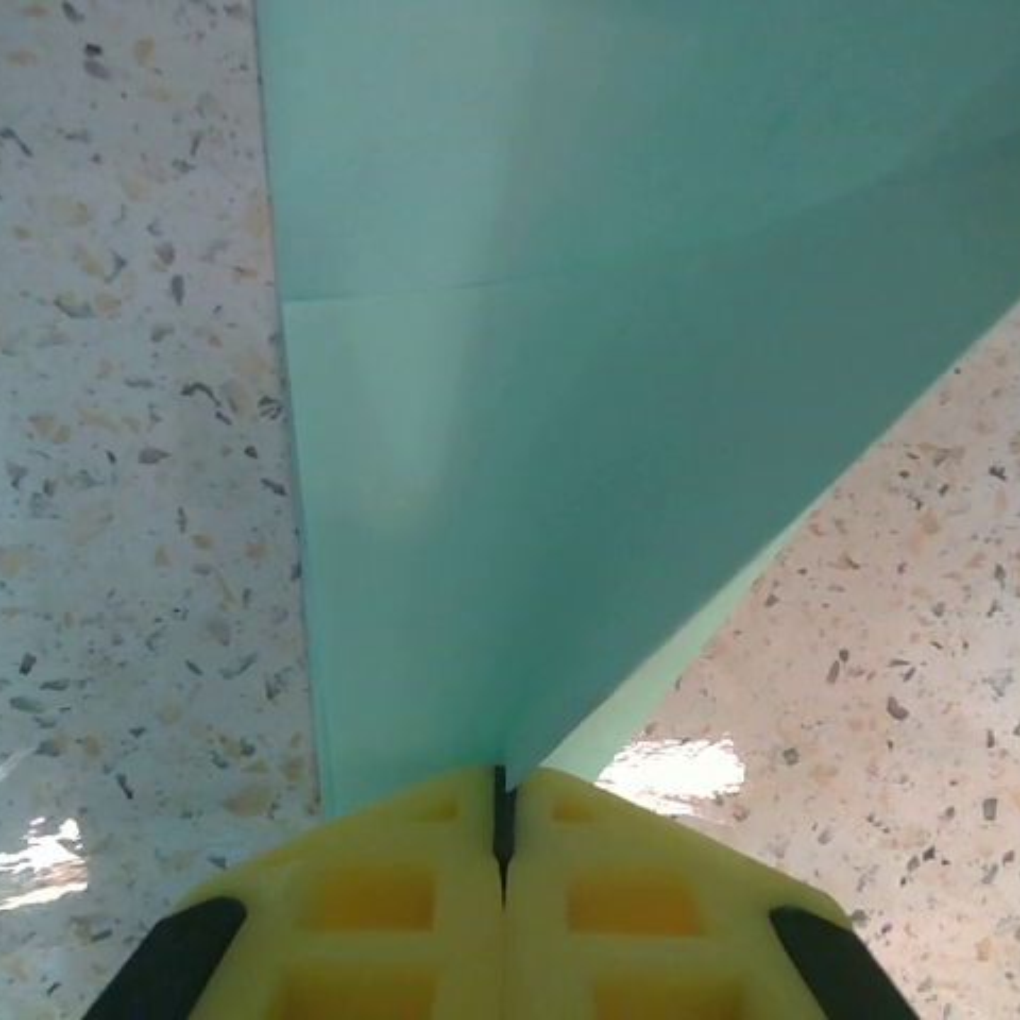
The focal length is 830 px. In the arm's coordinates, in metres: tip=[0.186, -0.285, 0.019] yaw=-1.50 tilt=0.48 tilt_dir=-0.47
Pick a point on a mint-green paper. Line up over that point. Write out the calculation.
Mint-green paper: at (630, 260)
Going straight down, the gripper lands at: (486, 778)
Gap right in the picture ≈ 0.019 m
Gap up in the picture ≈ 0.064 m
Picture right, in the arm's axes = (cos(yaw), sin(yaw)) = (cos(-1.50), sin(-1.50)) = (0.071, -0.997)
Picture up, in the arm's axes = (-sin(yaw), cos(yaw)) = (0.997, 0.071)
Move = gap right × picture right + gap up × picture up = 0.019 × (0.071, -0.997) + 0.064 × (0.997, 0.071) = (0.065, -0.014) m
Target = tip + move = (0.186, -0.285) + (0.065, -0.014) = (0.251, -0.299) m
Length of the move = √(0.065² + (-0.014)²) = 0.066 m
Lined up before moving (within 0.02 m)? 0.066 ≥ 0.02, so no
